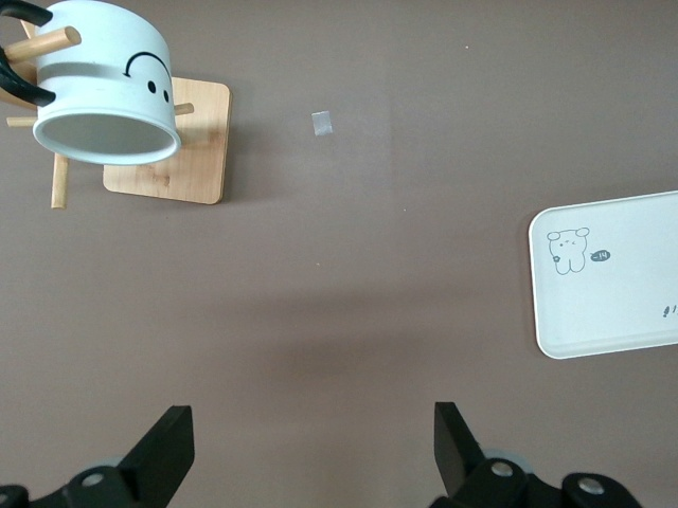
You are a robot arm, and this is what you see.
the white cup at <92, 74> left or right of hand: left
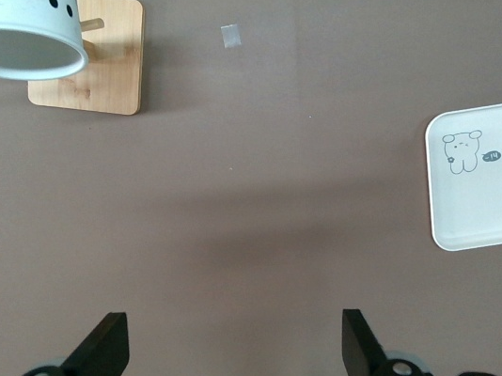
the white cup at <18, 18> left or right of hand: left
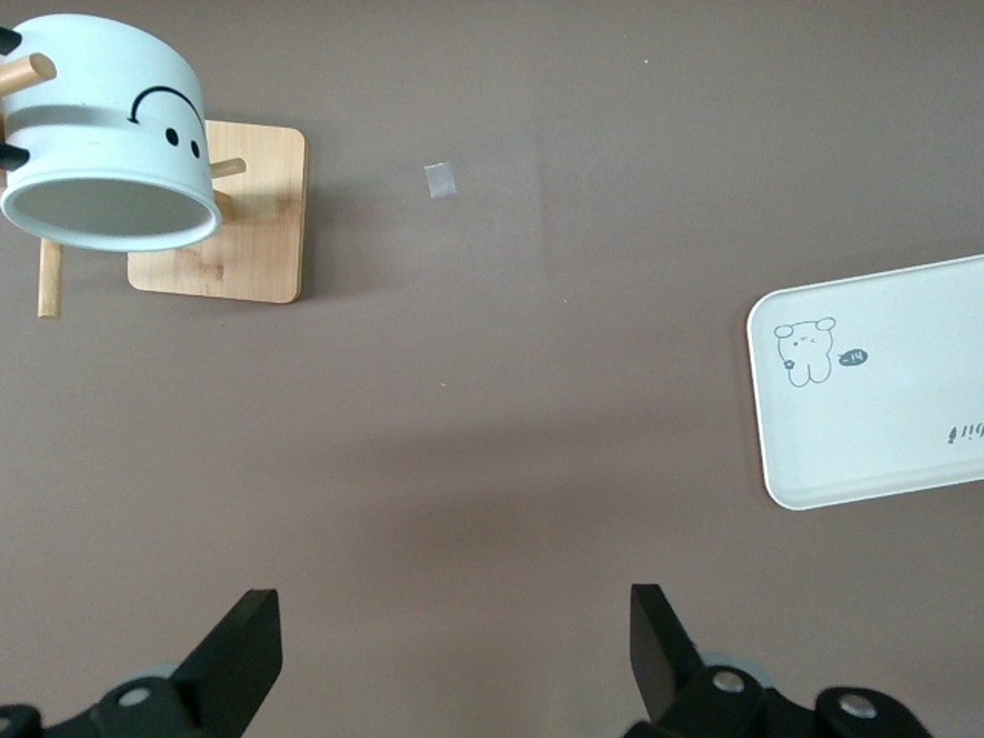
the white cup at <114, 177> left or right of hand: left
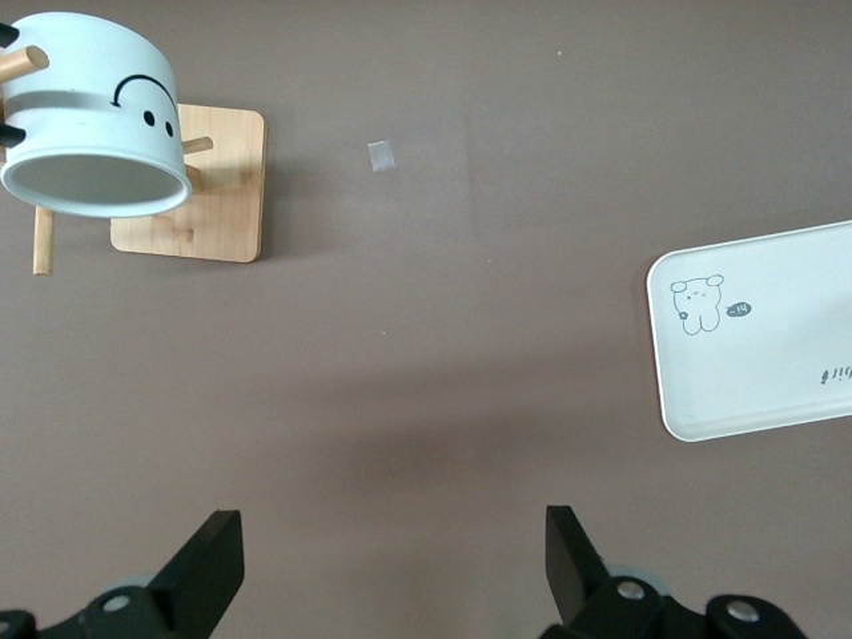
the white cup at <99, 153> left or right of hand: left
